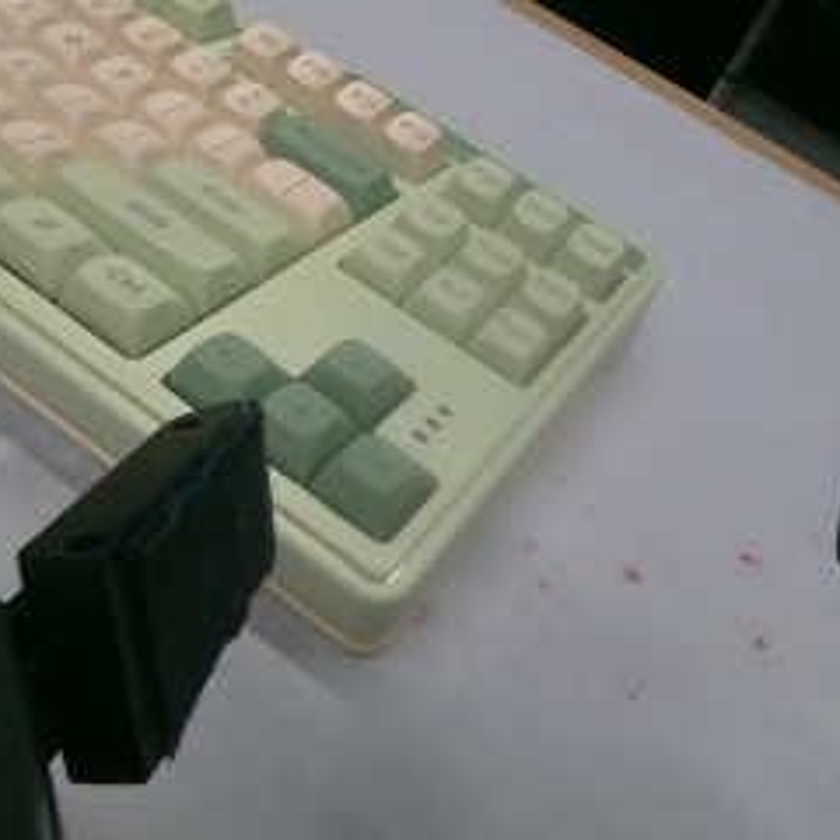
[INFO] required jaw opening for the Ctrl key at column 117, row 299 (millimetres): 23
